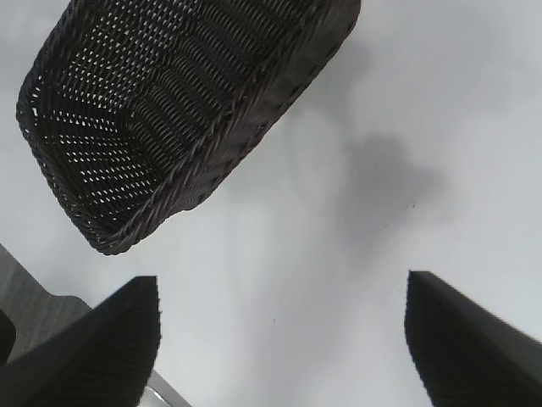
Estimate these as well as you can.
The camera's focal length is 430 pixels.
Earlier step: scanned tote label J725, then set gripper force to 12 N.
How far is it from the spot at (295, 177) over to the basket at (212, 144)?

It comes to 9.5 centimetres.

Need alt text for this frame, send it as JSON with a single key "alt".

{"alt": "Wrist camera view of an empty dark woven basket on a white surface, with dark gripper fingertips in the lower corners"}

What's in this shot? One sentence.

An empty dark brown woven basket sits on a pale, smooth surface, with two dark gripper fingers at the bottom of the frame.

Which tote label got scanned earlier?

The scanned tote label was J725.

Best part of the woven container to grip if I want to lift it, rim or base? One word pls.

Rim

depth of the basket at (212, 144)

It's roughly 28.0 centimetres from the lens.

